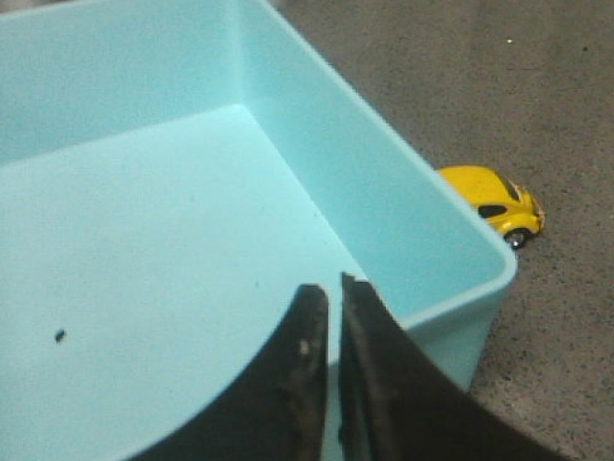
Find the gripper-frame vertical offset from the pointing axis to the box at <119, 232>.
8.9 cm down.
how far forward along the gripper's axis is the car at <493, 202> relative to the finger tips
Around 22.4 cm.
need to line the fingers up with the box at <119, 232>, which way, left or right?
Left.
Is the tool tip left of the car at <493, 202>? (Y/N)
Y.
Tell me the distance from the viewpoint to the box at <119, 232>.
Around 37.7 cm.
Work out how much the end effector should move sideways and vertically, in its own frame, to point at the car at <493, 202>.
9.4 cm right, then 6.1 cm down.
